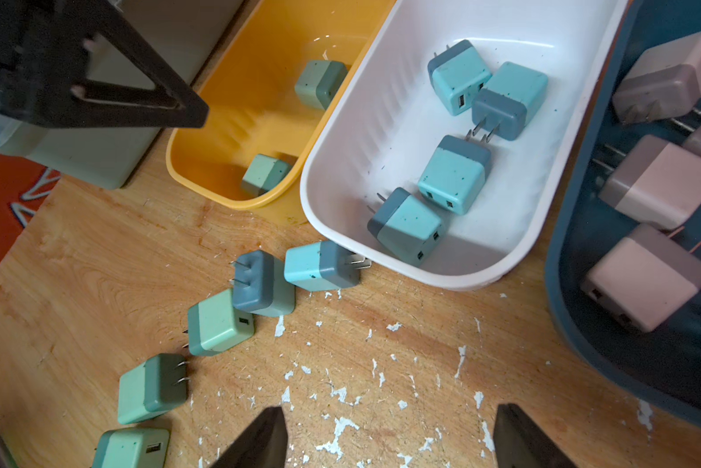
- fingertip-to-white tray located at (x=550, y=31) displacement: 5.3 in to the right, then 5.1 in up, then 9.6 in forward
- gripper-frame vertical shift to the yellow tray located at (x=299, y=27): 5.9 in up
- the teal plug located at (x=459, y=73) separation from fingertips: 9.9 in
- sideways move to the yellow tray located at (x=299, y=27): 4.3 in to the left
- the blue tray located at (x=669, y=366) separation from fingertips: 6.9 in
- the yellow tray located at (x=299, y=27) forward separation from the fingertips along the gripper's pointing direction: 14.2 in
